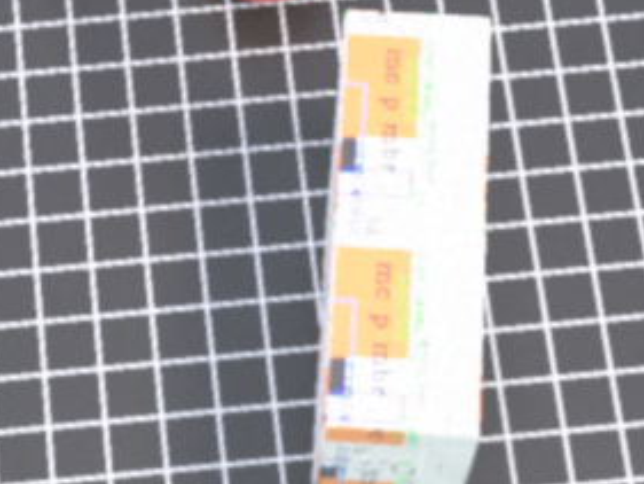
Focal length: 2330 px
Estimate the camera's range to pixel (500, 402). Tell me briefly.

Looks like 110.5 cm.

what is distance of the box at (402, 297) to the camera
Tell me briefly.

The depth is 89.1 cm.

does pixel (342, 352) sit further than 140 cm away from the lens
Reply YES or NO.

NO

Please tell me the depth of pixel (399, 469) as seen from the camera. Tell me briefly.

That's 91.3 cm.

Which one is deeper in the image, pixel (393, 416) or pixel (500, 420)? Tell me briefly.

I think pixel (500, 420).

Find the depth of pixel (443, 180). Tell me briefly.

About 91.1 cm from the camera.

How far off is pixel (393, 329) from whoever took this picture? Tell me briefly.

Looks like 88.6 cm.

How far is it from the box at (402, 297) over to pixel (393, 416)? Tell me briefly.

About 4.8 cm apart.

